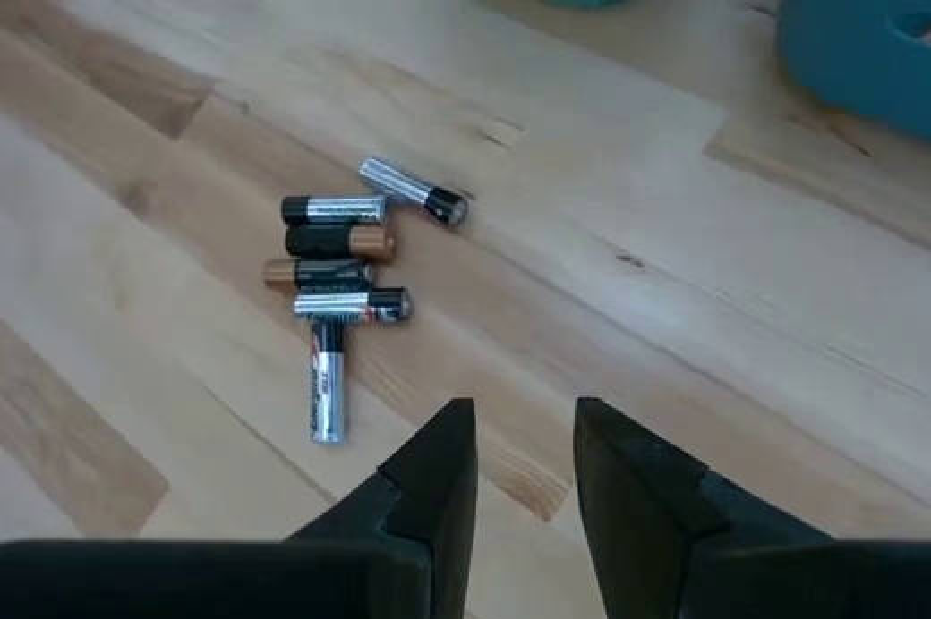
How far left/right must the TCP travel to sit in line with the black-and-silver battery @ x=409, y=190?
left: 1.4 in
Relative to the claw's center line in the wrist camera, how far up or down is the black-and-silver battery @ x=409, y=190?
up: 1.0 in
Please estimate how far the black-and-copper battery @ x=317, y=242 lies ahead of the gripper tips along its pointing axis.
6.0 in
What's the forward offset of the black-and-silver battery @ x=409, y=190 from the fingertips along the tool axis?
6.1 in
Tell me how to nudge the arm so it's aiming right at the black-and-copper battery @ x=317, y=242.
left: 3.0 in, up: 0.1 in
